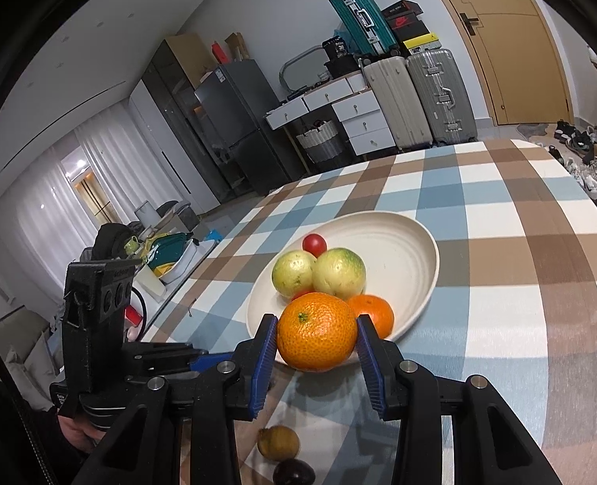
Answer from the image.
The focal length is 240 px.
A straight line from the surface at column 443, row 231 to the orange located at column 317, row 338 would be 0.20 m long.
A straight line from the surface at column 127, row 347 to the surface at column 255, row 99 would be 2.33 m long.
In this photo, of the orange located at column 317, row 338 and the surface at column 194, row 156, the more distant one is the surface at column 194, row 156.
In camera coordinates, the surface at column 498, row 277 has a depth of 0.15 m.
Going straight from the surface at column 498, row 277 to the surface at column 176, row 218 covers 1.58 m.
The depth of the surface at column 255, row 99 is 1.98 m.
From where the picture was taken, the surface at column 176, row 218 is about 1.40 m away.
